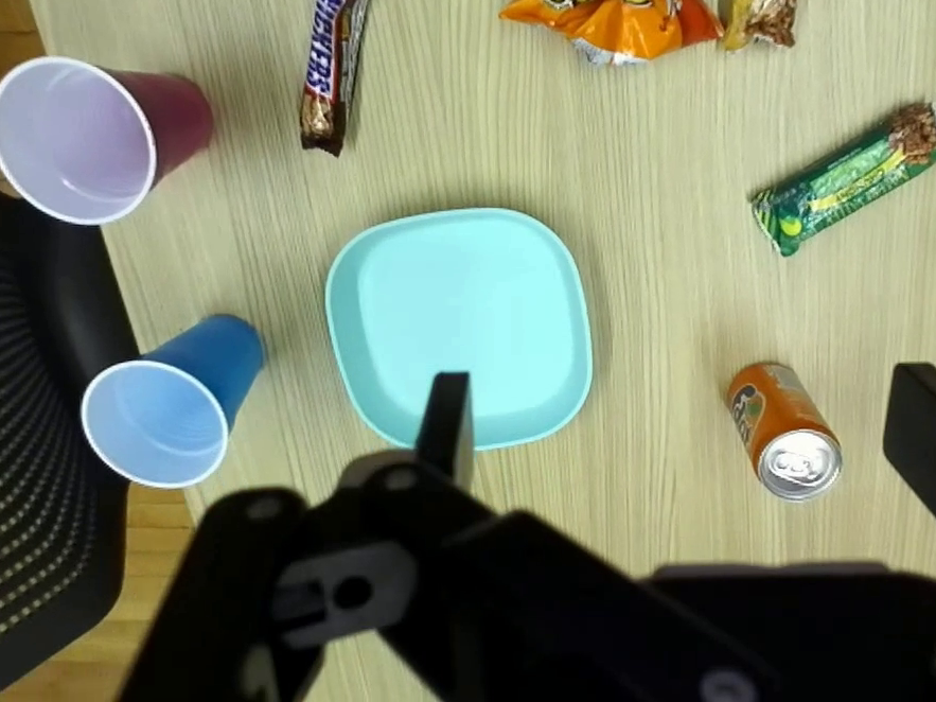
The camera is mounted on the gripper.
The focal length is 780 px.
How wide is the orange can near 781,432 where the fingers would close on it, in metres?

0.055 metres

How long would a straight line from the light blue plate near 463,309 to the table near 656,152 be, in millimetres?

180 millimetres

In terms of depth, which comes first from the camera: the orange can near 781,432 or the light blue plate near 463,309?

The orange can

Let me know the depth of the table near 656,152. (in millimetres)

536 millimetres

